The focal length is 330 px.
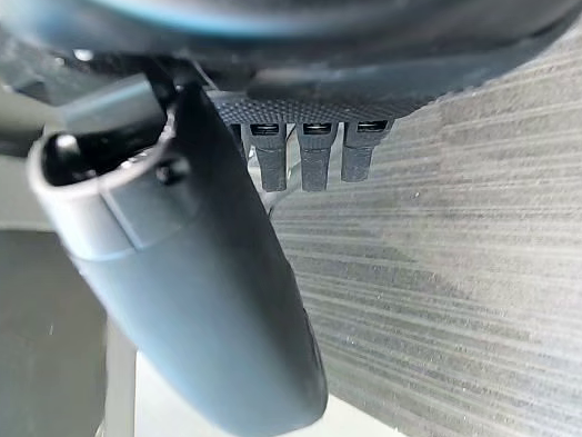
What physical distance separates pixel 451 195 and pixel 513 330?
254 mm

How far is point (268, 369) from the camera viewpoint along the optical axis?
68mm

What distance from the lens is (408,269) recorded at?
700 millimetres

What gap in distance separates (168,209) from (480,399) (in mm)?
730

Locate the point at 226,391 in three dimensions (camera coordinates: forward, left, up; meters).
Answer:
(0.067, 0.013, -0.035)

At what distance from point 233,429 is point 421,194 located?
2.210ft

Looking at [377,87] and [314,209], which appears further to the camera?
[314,209]

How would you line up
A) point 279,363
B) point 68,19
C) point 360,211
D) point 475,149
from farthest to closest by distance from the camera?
point 360,211 > point 475,149 > point 279,363 > point 68,19

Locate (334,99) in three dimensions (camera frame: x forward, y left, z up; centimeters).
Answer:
(7.5, -1.0, 2.7)

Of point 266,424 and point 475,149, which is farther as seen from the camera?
point 475,149

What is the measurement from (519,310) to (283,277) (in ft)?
2.093

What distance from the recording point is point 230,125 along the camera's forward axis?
0.107 meters

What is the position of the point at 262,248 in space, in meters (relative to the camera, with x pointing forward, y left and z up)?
(0.063, 0.005, -0.006)

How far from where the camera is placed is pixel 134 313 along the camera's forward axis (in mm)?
56

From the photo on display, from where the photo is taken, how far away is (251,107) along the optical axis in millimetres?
90

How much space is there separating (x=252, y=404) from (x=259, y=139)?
95 mm

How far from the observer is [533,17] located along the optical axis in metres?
0.051

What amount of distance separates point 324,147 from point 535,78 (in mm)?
579

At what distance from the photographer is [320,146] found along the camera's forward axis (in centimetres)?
15.0

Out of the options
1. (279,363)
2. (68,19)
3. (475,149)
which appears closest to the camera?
(68,19)

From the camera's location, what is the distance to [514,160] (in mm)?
563

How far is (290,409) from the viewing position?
0.076m

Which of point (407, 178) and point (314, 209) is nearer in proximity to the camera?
point (407, 178)
